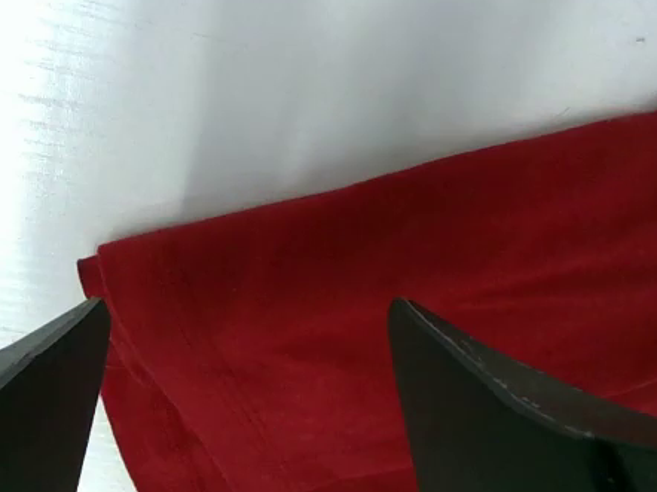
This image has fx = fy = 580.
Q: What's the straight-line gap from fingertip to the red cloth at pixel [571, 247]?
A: around 11.9 cm
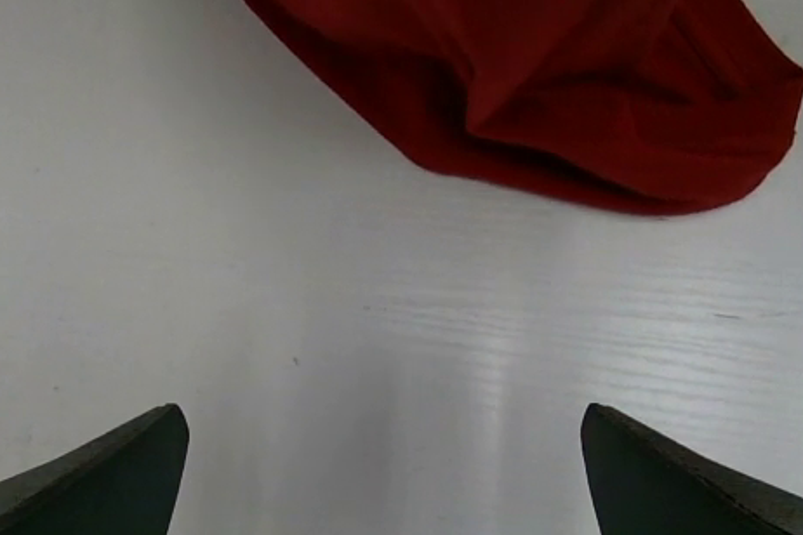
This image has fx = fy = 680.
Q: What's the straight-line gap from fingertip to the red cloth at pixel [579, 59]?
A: around 16.9 cm
